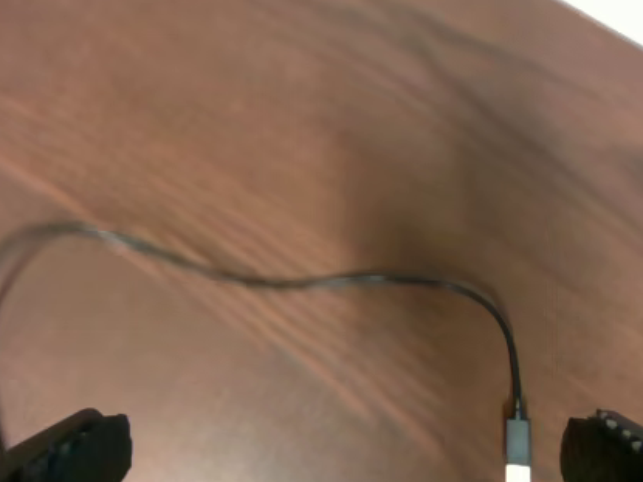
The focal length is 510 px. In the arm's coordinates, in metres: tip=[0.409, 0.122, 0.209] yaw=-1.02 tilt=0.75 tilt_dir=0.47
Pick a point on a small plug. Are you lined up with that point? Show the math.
Small plug: pixel (519, 426)
Going straight down, the gripper lands at: (317, 420)
Error right in the picture ≈ 0.124 m
Error up in the picture ≈ -0.003 m
Picture right, in the arm's axes = (cos(yaw), sin(yaw)) = (cos(-1.02), sin(-1.02)) = (0.523, -0.852)
Picture up, in the arm's axes = (-sin(yaw), cos(yaw)) = (0.852, 0.523)
Move = error right * picture right + error up * picture up = 0.124 * (0.523, -0.852) + (-0.003) * (0.852, 0.523) = (0.062, -0.107) m
Goal = tip + move = (0.409, 0.122) + (0.062, -0.107) = (0.471, 0.015) m
Distance to move = sqrt(0.062^2 + (-0.107)^2) = 0.124 m
Lined up (within 0.02 m)? 0.124 >= 0.02, so no
